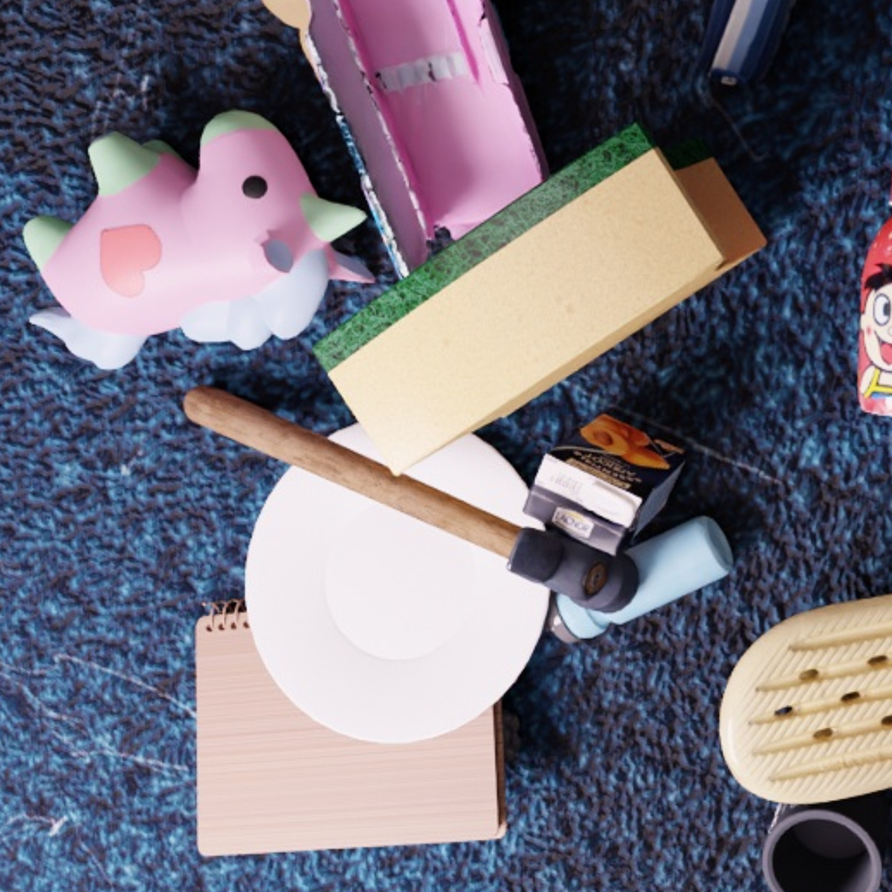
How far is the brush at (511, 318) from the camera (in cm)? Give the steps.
Opposite edges: (354, 415), (719, 170)
Physical size across the view ≈ 23.7 cm
Apparent size = √((719 - 354)² + (415 - 170)²) = 440 px
Focal length ≈ 1580 px
Distance from the camera = focal length · physical size / apparent size = 1580 · 23.7 / 440 = 85.1 cm
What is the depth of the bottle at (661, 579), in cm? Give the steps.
Opposite edges: (549, 623), (727, 540)
Physical size across the view ≈ 12.3 cm
Apparent size = √((727 - 549)² + (623 - 540)²) = 196 px
Distance from the camera = focal length · physical size / apparent size = 1580 · 12.3 / 196 = 99.2 cm
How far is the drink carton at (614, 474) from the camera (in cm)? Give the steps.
Opposite edges: (545, 454), (661, 509)
Physical size across the view ≈ 7.5 cm
Apparent size = √((661 - 545)² + (509 - 454)²) = 128 px
Distance from the camera = focal length · physical size / apparent size = 1580 · 7.5 / 128 = 92.6 cm
